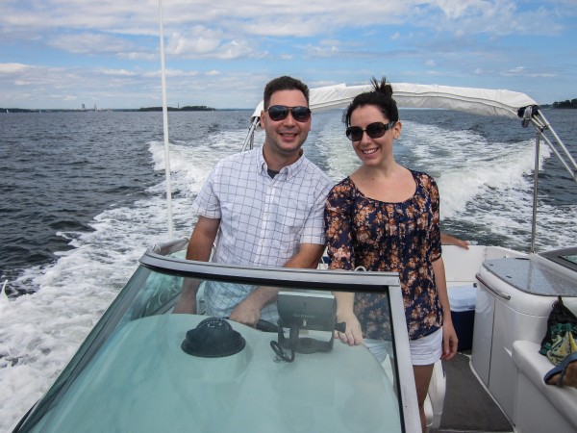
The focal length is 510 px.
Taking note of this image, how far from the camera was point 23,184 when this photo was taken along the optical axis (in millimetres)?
16406

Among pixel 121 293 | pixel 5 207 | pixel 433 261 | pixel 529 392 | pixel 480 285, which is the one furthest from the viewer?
pixel 5 207

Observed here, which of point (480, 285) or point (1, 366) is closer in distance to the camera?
point (480, 285)

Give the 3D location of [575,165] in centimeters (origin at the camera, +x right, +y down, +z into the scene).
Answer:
(169, -30, 300)

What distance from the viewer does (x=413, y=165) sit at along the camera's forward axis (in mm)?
11820

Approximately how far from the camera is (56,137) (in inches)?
1479

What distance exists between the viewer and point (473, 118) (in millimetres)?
39656

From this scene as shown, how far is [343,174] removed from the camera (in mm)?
10188

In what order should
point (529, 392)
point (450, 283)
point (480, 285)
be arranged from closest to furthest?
point (529, 392) < point (480, 285) < point (450, 283)

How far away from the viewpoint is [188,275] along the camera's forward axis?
1.44 m

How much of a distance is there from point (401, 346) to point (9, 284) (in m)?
7.33

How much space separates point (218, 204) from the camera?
2072 mm

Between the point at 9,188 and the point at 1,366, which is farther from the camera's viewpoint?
the point at 9,188

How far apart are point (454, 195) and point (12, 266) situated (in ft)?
27.5

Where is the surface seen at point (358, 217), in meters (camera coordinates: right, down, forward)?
(0.24, 0.00, 1.72)

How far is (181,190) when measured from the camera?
12.3 m

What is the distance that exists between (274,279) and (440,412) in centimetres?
153

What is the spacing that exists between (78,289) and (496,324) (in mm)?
5280

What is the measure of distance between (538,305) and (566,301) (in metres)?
0.14

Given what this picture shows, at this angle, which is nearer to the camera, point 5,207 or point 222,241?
point 222,241

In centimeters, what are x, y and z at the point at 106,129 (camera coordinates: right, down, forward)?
(-1771, -846, 4956)

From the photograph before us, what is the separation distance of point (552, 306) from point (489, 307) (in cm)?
42

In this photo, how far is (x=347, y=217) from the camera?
1.75 metres
